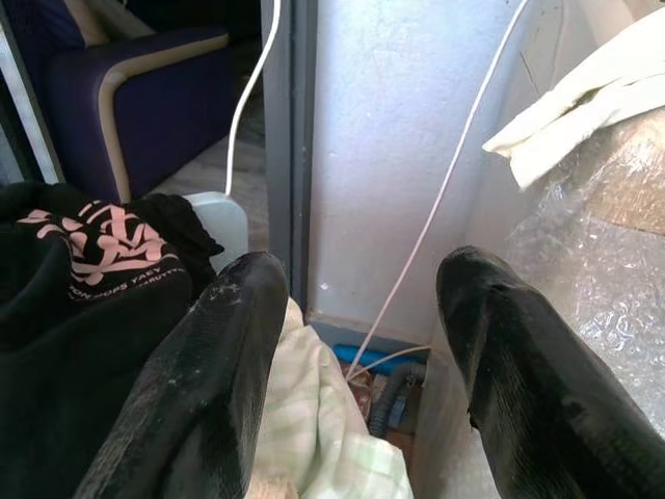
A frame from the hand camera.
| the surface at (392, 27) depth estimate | 26.2 inches |
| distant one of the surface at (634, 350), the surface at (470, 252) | the surface at (634, 350) |
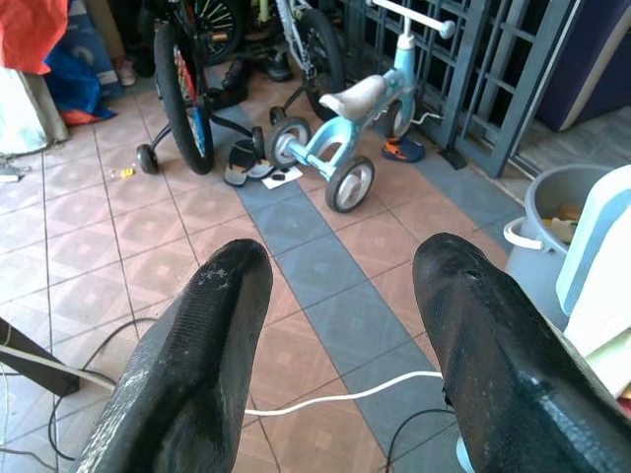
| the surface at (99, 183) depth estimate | 51.7 inches |
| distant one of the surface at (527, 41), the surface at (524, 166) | the surface at (524, 166) |
